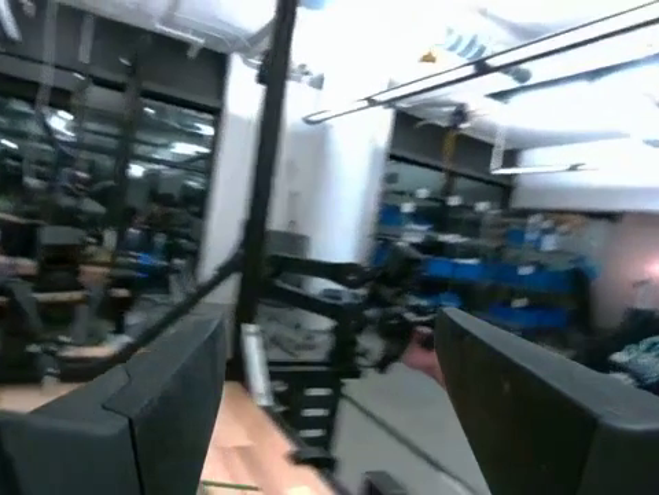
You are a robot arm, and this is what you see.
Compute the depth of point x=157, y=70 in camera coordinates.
428.9 centimetres
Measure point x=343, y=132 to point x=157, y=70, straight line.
195.5 centimetres
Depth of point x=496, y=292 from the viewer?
498.4 centimetres
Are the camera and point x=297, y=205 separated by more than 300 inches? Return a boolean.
False
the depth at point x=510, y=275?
498.4 centimetres
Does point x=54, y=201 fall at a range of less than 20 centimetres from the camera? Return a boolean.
False
